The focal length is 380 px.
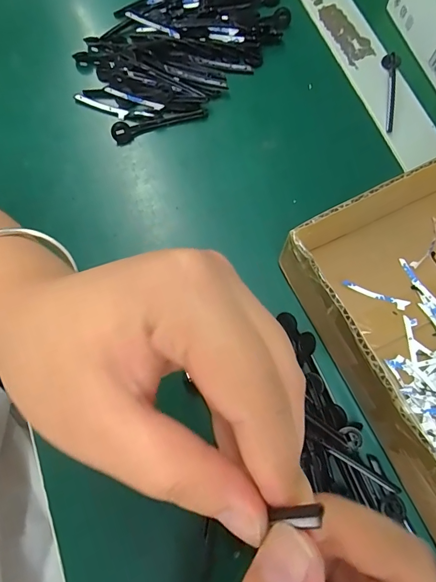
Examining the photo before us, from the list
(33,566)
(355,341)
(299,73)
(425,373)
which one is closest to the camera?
(355,341)

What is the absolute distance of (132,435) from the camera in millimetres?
105

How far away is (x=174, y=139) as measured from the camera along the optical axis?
11.59 inches

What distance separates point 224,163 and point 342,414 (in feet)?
0.63

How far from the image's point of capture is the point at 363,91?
30.0 cm

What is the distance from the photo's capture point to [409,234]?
0.26 m

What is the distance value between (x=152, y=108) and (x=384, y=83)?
18.3cm

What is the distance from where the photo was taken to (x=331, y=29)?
318 mm

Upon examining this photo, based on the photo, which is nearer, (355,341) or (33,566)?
(355,341)

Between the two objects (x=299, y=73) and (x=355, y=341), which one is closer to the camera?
(x=355, y=341)

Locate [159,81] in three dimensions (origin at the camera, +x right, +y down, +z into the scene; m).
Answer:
(-0.045, -0.162, 0.295)

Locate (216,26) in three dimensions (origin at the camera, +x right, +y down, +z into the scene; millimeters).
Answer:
(-1, -213, 305)

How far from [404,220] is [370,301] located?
0.06 m

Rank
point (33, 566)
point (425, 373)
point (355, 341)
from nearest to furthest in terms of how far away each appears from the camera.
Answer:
1. point (355, 341)
2. point (425, 373)
3. point (33, 566)

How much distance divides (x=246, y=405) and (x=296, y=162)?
23.3 centimetres

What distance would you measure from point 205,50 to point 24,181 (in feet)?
0.58

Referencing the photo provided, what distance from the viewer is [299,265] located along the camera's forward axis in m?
0.22

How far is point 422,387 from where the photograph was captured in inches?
9.11

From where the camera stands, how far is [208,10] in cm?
30.4

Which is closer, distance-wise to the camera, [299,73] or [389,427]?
[389,427]

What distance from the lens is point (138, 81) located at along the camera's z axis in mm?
297

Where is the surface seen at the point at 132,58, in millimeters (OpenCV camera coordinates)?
(-66, -180, 294)

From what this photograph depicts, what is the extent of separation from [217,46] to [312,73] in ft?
0.26
